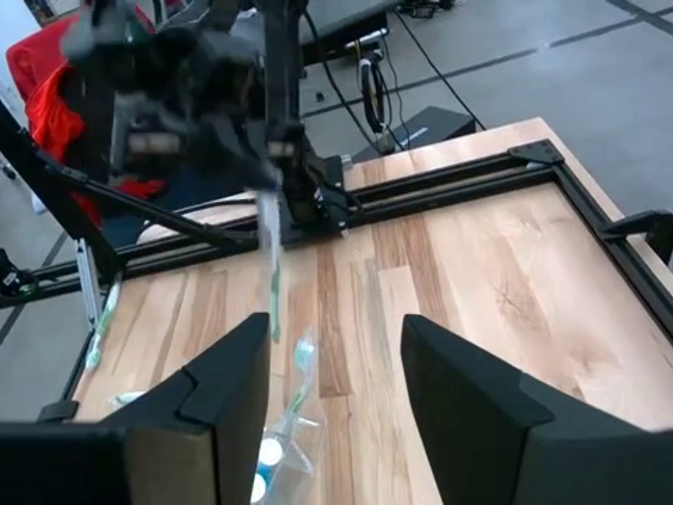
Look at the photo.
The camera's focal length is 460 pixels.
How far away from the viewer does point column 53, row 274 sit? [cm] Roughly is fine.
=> 82 centimetres
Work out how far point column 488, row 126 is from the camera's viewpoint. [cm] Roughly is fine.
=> 237 centimetres
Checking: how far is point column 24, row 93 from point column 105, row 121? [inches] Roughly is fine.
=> 10 inches
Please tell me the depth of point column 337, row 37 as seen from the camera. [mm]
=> 1054 millimetres
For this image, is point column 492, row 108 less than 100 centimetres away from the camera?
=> no
